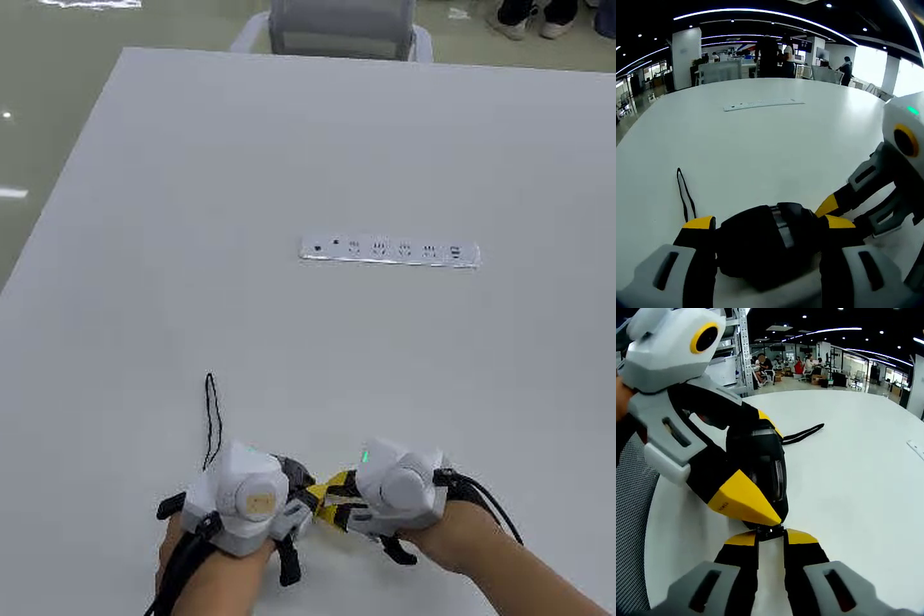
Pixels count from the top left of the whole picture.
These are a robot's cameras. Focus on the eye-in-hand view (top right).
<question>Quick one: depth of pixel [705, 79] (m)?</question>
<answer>Around 1.260 metres.</answer>
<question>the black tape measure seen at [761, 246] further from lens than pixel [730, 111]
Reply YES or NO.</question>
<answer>NO</answer>
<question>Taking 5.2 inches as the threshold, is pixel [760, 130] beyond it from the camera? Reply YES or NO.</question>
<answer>YES</answer>
